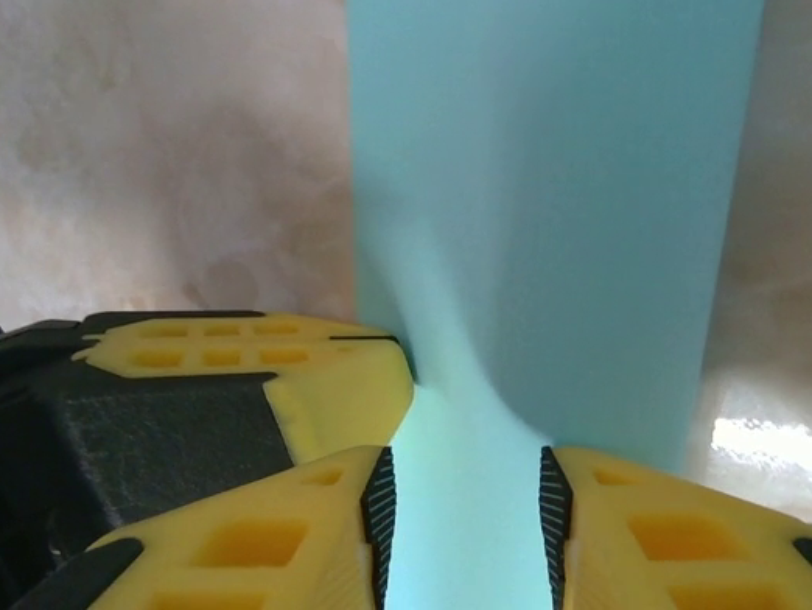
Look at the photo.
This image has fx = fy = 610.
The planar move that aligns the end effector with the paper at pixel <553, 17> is 1.5 cm right and 6.2 cm up.
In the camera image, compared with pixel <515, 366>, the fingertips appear lower.
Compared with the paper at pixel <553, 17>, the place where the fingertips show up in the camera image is lower.
